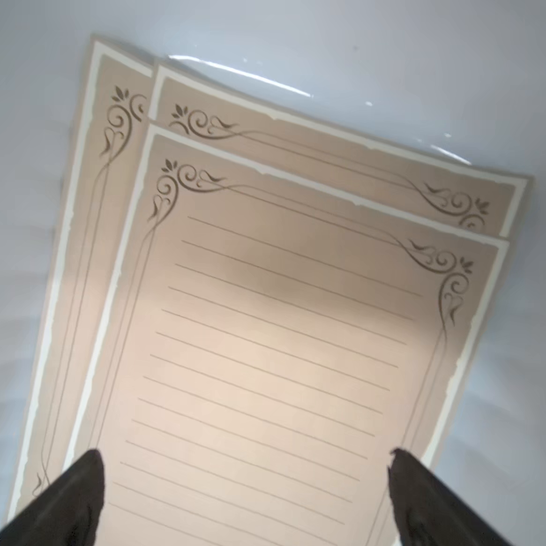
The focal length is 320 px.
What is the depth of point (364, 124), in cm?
14.9
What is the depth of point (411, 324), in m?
0.161
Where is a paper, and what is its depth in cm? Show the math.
Position in the image: (472, 198)
Opposite edges: (152, 98), (518, 210)
Apparent span = √((518 − 152)² + (210 − 98)²) = 383 px
Real span ≈ 18.2 cm
Depth = focal length × real span / apparent span = 320 × 18.2 / 383 = 15.2 cm
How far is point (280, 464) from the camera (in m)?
0.171
